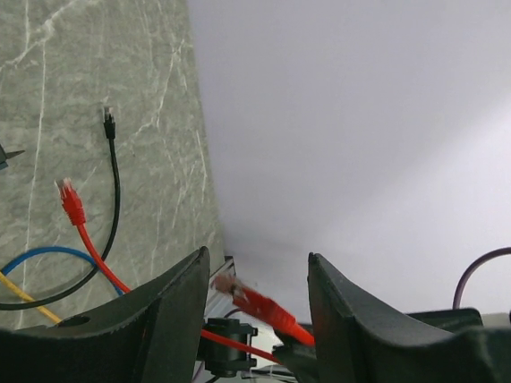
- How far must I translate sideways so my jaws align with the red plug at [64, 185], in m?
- 0.242 m left
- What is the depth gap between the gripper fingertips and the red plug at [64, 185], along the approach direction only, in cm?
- 20.6 cm
